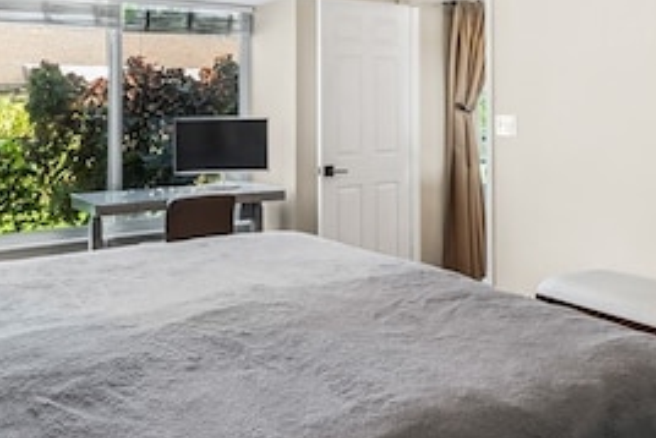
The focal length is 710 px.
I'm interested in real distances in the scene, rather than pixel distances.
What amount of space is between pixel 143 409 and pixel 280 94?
12.4ft

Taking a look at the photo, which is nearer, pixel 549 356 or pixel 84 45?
pixel 549 356

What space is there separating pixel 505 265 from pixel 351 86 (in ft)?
5.11

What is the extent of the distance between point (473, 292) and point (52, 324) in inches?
44.8

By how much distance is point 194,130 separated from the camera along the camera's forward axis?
4.73m

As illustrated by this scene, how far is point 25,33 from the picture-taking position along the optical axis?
4379 millimetres

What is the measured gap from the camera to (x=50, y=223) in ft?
15.3

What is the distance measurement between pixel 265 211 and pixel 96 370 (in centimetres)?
353

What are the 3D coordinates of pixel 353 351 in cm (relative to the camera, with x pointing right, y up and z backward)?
(6, -29, -165)

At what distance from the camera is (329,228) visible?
4810 mm

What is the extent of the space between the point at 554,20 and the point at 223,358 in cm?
321

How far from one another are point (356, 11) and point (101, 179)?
6.80 feet

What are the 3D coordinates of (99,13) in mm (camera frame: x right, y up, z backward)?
(-1517, 1373, -4556)

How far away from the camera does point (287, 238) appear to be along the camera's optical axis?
2.86 metres

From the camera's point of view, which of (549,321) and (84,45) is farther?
(84,45)

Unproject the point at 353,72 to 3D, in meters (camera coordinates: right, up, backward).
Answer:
(0.18, 1.03, -4.77)

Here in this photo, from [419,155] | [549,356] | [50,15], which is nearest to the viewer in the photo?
[549,356]

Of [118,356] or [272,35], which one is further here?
[272,35]

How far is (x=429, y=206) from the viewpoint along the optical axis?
213 inches

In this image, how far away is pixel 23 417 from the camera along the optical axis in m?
1.33

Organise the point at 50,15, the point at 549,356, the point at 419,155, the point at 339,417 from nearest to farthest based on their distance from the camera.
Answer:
the point at 339,417 → the point at 549,356 → the point at 50,15 → the point at 419,155

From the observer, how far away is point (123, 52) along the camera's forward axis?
4741mm

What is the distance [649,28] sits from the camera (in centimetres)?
353
